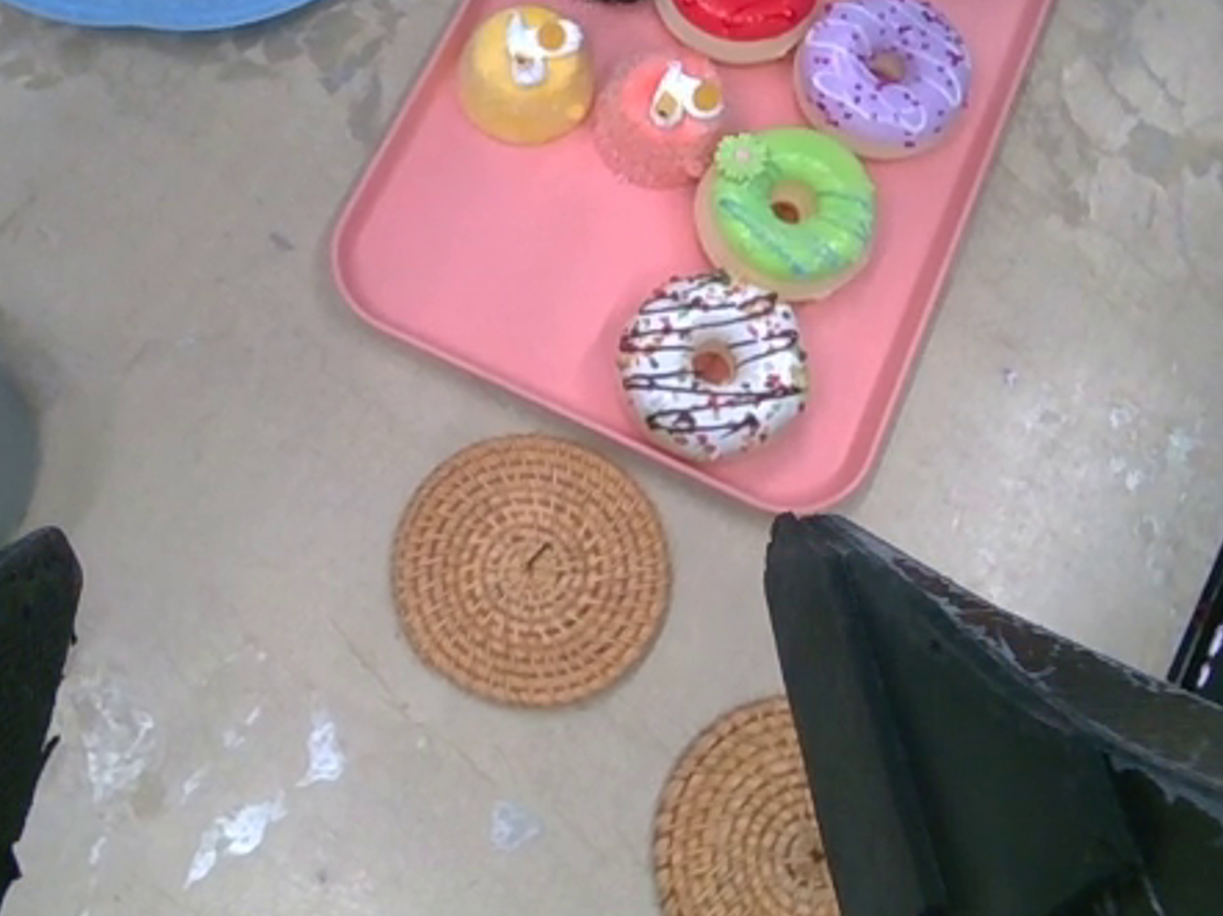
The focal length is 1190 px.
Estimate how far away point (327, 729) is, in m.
0.42
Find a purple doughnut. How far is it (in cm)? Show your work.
Location: (878, 112)
Opposite edges: (811, 27), (954, 116)
Span in pixels = sqrt((954 - 811)^2 + (116 - 27)^2) = 168 px
Actual span ≈ 6.5 cm
Distance = focal length * actual span / span in pixels = 1190 * 6.5 / 168 = 46.0 cm
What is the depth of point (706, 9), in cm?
47.3
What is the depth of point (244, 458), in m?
0.45
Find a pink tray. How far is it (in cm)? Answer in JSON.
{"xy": [504, 244], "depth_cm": 46.9}
